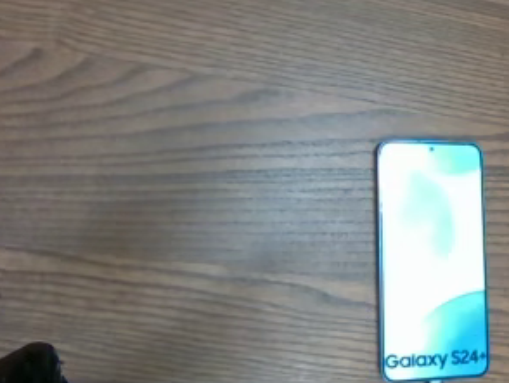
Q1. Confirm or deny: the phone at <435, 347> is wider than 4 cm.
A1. yes

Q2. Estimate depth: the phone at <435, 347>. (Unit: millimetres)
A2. about 368 mm

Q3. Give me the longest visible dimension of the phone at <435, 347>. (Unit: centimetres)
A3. about 15.5 cm

